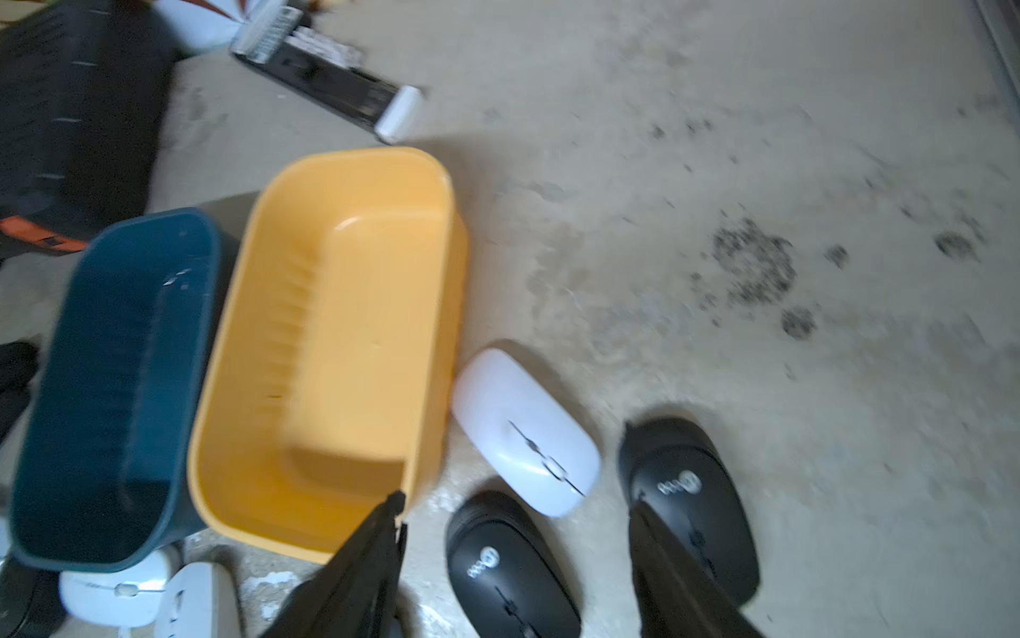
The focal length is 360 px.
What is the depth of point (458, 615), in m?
0.236
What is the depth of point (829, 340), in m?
0.217
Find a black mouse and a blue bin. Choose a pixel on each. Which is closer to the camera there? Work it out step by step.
Black mouse: at (508, 581), depth ~ 20.8 cm
Blue bin: at (101, 501), depth ~ 30.5 cm
Depths: 20.8 < 30.5
Answer: black mouse
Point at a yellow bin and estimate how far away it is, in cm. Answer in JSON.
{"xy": [320, 421], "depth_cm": 28.5}
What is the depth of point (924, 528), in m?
0.188
